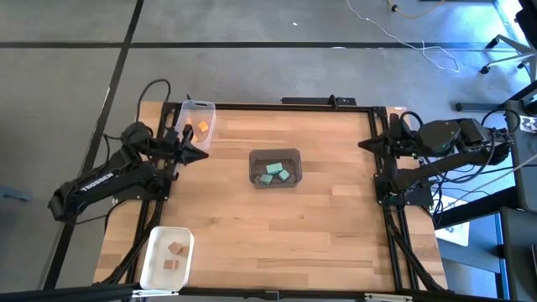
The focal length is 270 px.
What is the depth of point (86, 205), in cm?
83.7
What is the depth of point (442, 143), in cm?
55.6
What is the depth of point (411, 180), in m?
0.90
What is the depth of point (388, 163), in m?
0.64
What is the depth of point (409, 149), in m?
0.66
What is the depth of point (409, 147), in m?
0.65
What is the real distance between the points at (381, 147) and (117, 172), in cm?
75.8
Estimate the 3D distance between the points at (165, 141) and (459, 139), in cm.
73.4
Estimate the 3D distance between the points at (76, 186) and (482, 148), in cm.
117.8
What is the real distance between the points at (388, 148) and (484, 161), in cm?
33.0
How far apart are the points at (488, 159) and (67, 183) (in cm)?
121.0
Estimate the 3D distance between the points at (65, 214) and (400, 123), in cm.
94.9
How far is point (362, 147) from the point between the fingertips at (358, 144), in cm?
1.5
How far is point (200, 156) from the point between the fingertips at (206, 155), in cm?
2.0
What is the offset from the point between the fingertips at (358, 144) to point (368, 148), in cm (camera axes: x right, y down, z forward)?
2.1, 1.2, -2.0
